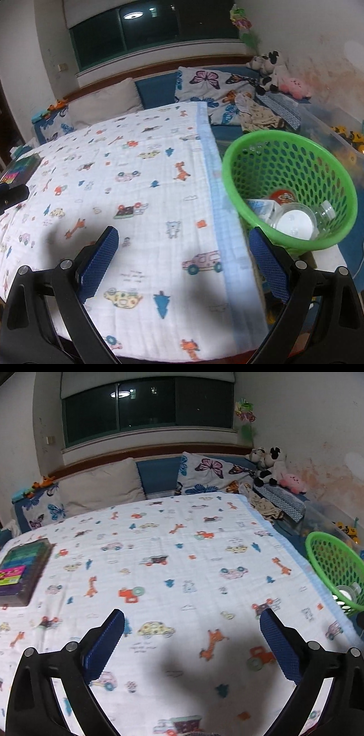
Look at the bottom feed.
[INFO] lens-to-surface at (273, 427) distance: 106.5 centimetres.
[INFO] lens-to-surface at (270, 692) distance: 14.0 centimetres.
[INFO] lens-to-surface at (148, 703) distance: 14.5 centimetres.
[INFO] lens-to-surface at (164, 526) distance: 43.8 centimetres.
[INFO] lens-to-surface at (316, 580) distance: 27.0 centimetres.
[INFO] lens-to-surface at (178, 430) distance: 156.4 centimetres.
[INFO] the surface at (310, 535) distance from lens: 36.0 centimetres.
